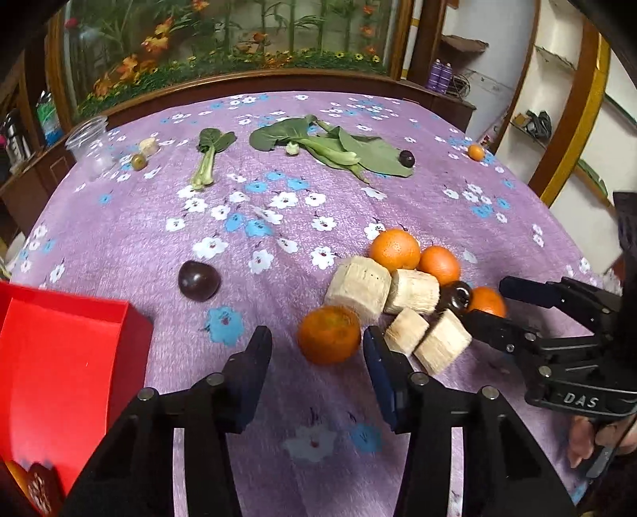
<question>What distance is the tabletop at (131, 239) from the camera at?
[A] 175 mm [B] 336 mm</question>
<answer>[A]</answer>
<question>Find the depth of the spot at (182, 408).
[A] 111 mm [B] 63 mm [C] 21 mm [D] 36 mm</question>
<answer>[B]</answer>
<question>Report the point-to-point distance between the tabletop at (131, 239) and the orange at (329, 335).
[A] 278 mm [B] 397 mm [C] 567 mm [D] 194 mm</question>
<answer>[D]</answer>
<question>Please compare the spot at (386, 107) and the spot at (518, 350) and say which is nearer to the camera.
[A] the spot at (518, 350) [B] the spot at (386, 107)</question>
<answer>[A]</answer>
